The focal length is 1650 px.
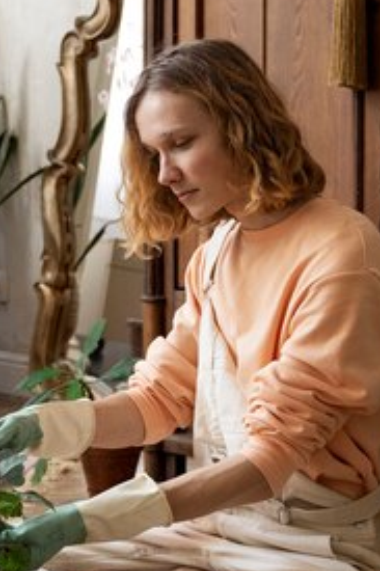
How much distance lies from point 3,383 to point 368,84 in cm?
239

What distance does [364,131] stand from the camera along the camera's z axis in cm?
346

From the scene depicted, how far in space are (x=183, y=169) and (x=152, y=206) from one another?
175 mm

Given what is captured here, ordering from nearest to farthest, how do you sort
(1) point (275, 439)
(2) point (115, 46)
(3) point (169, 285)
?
(1) point (275, 439) → (3) point (169, 285) → (2) point (115, 46)

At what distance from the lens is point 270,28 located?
3604mm

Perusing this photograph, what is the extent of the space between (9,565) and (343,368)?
60 cm

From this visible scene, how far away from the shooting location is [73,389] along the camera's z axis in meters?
3.22

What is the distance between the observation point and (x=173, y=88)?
2.43 meters

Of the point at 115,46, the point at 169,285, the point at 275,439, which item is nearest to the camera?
the point at 275,439

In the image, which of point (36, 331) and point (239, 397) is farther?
point (36, 331)

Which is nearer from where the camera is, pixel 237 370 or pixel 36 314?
pixel 237 370

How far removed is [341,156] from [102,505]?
4.92ft

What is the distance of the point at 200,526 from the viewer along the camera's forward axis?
2.60 metres

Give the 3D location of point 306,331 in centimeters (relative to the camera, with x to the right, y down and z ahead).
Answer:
(16, 6, 234)

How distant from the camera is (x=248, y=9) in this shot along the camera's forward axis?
11.9 feet

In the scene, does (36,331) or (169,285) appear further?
(36,331)

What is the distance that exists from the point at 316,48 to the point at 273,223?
1.09 meters

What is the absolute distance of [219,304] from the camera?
8.43ft

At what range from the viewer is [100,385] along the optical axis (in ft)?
11.0

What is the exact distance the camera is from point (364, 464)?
2.44 meters

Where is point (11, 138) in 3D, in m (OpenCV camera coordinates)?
(-0.57, -0.47, 5.33)

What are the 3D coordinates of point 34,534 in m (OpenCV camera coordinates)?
(-0.20, 0.32, 2.09)

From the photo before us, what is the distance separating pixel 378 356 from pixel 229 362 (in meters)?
0.29
